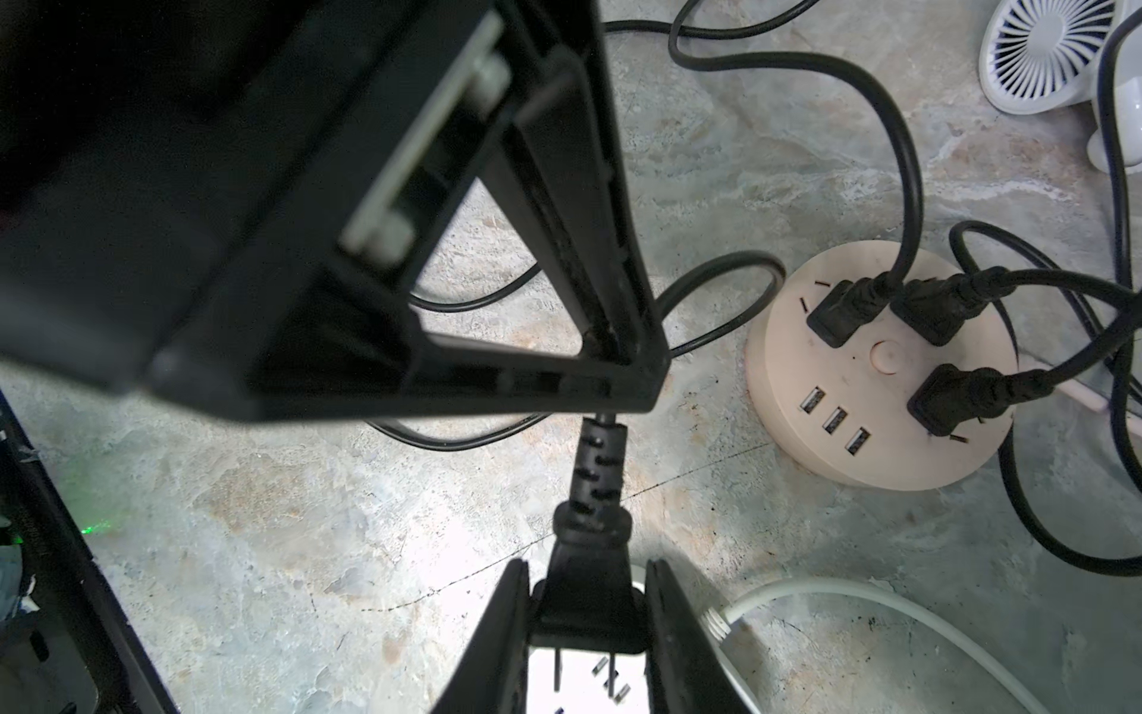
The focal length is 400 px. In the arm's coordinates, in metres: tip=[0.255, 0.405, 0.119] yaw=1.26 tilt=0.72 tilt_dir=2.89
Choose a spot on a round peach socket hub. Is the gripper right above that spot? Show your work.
Round peach socket hub: pixel (878, 445)
Going straight down, the gripper lands at: (582, 582)
Gap right in the image ≈ 0.124 m
Gap up in the image ≈ 0.032 m
Image right, in the arm's axes = (cos(yaw), sin(yaw)) = (cos(1.26), sin(1.26)) = (0.306, 0.952)
Image up, in the arm's axes = (-sin(yaw), cos(yaw)) = (-0.952, 0.306)
Move = gap right · image right + gap up · image up = 0.124 · (0.306, 0.952) + 0.032 · (-0.952, 0.306) = (0.007, 0.128) m
New position = tip + move = (0.255, 0.405) + (0.007, 0.128) = (0.262, 0.533) m
Distance to move = √(0.007² + 0.128²) = 0.128 m
Lined up (within 0.02 m)? 0.128 ≥ 0.02, so no
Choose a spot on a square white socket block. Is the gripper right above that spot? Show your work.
Square white socket block: pixel (577, 686)
Going straight down, the gripper lands at: (582, 582)
Gap right in the image ≈ -0.007 m
Gap up in the image ≈ -0.056 m
Image right, in the arm's axes = (cos(yaw), sin(yaw)) = (cos(1.26), sin(1.26)) = (0.306, 0.952)
Image up, in the arm's axes = (-sin(yaw), cos(yaw)) = (-0.952, 0.306)
Move = gap right · image right + gap up · image up = -0.007 · (0.306, 0.952) + (-0.056) · (-0.952, 0.306) = (0.051, -0.024) m
New position = tip + move = (0.255, 0.405) + (0.051, -0.024) = (0.306, 0.381) m
Distance to move = √(0.051² + (-0.024)²) = 0.056 m
Lined up (within 0.02 m)? 0.056 ≥ 0.02, so no
